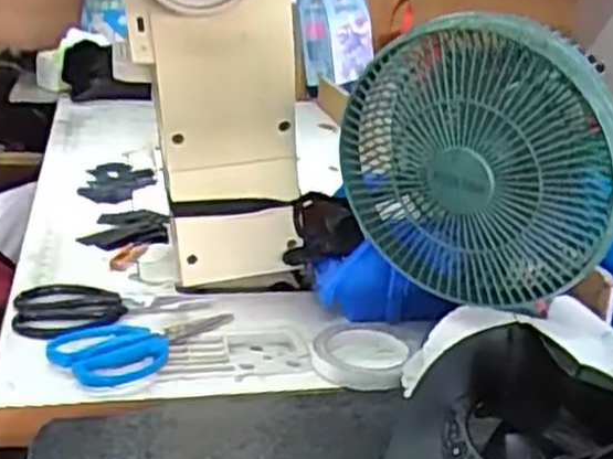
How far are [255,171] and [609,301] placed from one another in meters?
0.377

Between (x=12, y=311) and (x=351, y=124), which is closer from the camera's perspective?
(x=351, y=124)

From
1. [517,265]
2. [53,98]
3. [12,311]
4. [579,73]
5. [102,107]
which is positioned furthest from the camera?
[53,98]

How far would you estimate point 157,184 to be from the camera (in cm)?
120.5

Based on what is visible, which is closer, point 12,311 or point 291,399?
point 291,399

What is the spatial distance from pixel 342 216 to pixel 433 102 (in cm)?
24.1

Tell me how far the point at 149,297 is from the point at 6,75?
140.1 centimetres

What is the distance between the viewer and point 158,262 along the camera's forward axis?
0.984 m

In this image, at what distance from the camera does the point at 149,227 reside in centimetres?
105.9

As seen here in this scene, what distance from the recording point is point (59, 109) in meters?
1.882

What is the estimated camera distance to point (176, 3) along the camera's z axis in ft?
2.709

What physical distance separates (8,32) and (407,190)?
167.9cm

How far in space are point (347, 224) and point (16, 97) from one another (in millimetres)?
1399

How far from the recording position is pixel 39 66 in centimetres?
206.2

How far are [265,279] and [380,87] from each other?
0.288 m

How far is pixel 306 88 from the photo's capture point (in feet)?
5.793

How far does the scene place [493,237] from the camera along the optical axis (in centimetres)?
68.0

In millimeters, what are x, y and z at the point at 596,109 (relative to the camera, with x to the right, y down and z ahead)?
(211, -87, 618)

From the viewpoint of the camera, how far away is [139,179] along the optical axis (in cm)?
125.4

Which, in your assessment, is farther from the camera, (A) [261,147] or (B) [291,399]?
(A) [261,147]

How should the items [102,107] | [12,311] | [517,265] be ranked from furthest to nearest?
[102,107]
[12,311]
[517,265]

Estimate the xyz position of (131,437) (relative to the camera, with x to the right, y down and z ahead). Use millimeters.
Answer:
(-131, 157, 654)

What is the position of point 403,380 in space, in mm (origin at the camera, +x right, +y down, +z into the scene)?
(84, 131, 743)
